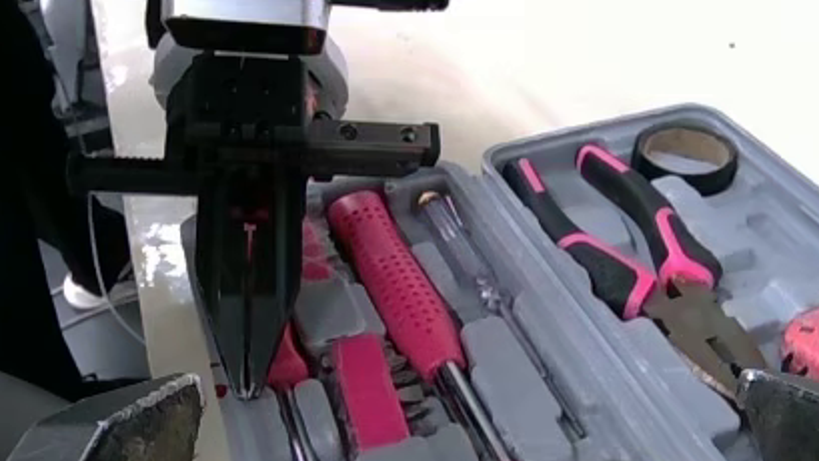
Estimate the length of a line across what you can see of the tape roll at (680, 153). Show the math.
True span: about 4.2 cm
Endpoints: (638, 140), (736, 170)
Span in pixels = sqrt((736 - 638)^2 + (170 - 140)^2) = 102 px
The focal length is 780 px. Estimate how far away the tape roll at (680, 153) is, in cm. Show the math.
Distance = focal length * true span / span in pixels = 780 * 4.2 / 102 = 32.1 cm
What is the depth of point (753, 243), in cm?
29.9
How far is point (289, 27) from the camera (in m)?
0.20
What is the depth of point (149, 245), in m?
0.33
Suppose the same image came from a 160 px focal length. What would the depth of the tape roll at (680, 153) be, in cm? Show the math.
Distance = focal length * true span / span in pixels = 160 * 4.2 / 102 = 6.6 cm
